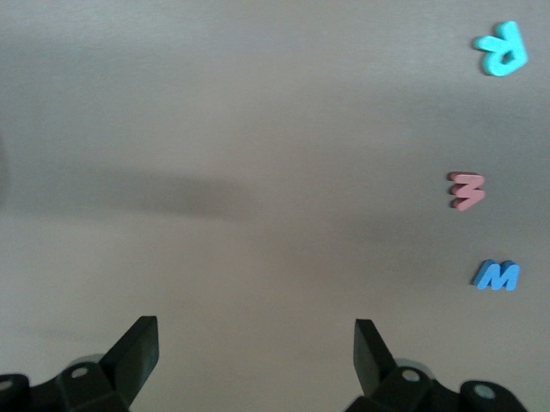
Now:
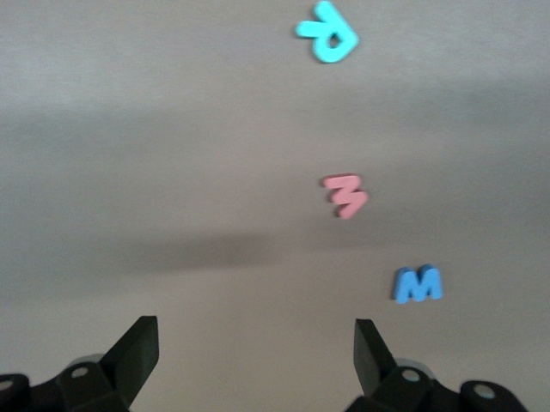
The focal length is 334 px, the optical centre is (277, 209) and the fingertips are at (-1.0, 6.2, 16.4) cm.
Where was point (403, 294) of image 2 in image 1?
[483, 281]
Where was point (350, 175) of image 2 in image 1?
[477, 175]
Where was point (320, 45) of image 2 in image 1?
[492, 59]
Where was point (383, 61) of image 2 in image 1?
[537, 82]
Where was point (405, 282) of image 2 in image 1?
[488, 272]
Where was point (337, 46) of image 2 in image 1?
[506, 63]
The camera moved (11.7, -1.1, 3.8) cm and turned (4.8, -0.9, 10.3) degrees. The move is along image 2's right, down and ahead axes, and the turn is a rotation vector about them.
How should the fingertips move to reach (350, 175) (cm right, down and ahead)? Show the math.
Match in image 1: (477, 175)
Lens distortion: small
With the camera's turn undone = (477, 175) rotated by (-4.8, 0.9, -10.3) degrees = (475, 167)
Shift in x = 475 - 350 = 125 px
Pixels from centre = 475 - 277 = 198 px
Depth = (focal length * move right - pixels from centre * move ahead) / shift = (334 * 11.7 - 198 * 3.8) / 125 = (3907.8 - 752.4) / 125 = 3155.4 / 125 = 25.2 cm
Right of the camera = (x - centre x) * depth / focal length = (350 - 277) * 25.2 / 334 = 5.5 cm
Down from the camera = (y - centre y) * depth / focal length = (175 - 209) * 25.2 / 334 = -2.6 cm
Offset = (right, down, depth) - fingertips = (5.5, -2.6, 25.2) - (-1.0, 6.2, 16.4) = (6.5, -8.8, 8.8) cm
Is that point where the fingertips would close? no
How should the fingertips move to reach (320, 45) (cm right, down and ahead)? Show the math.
Match in image 1: (492, 59)
Lens distortion: small
With the camera's turn undone = (492, 59) rotated by (-4.8, 0.9, -10.3) degrees = (464, 55)
Shift in x = 464 - 320 = 144 px
Pixels from centre = 464 - 277 = 187 px
Depth = (focal length * move right - pixels from centre * move ahead) / shift = (334 * 11.7 - 187 * 3.8) / 144 = (3907.8 - 710.6) / 144 = 3197.2 / 144 = 22.2 cm
Right of the camera = (x - centre x) * depth / focal length = (320 - 277) * 22.2 / 334 = 2.9 cm
Down from the camera = (y - centre y) * depth / focal length = (45 - 209) * 22.2 / 334 = -10.9 cm
Offset = (right, down, depth) - fingertips = (2.9, -10.9, 22.2) - (-1.0, 6.2, 16.4) = (3.9, -17.1, 5.8) cm
Is that point where the fingertips would close? no
